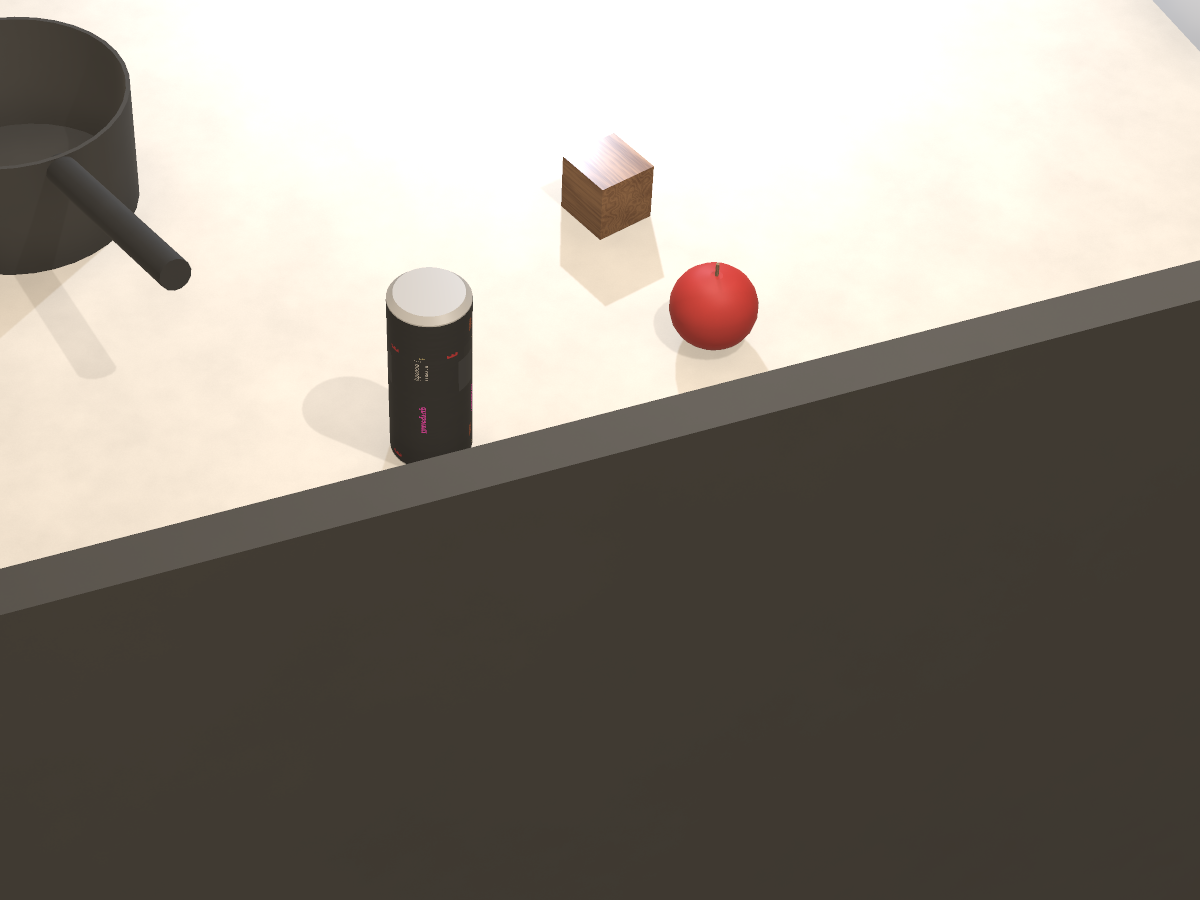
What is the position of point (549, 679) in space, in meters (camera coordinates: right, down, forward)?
(-0.019, 0.088, 0.953)

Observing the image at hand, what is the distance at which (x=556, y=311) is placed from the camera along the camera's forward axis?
1706mm

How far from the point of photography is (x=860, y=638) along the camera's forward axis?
3.329 ft

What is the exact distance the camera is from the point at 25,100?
180.5 centimetres

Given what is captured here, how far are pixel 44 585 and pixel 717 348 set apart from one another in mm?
890

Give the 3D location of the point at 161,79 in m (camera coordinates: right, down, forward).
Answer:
(-0.329, -0.278, 1.868)

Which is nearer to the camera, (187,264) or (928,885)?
(928,885)

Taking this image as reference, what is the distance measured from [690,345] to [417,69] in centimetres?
35.9

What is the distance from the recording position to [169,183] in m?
1.784

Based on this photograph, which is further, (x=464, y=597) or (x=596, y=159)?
(x=596, y=159)

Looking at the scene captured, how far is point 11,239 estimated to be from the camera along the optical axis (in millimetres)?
1686

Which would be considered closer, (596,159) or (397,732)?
(397,732)

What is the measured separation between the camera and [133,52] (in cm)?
189.0

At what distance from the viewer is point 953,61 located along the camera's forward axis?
1.923m

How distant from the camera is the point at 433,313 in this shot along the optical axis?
1502 millimetres

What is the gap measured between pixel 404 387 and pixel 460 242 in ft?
0.775

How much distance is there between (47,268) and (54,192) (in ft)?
0.217
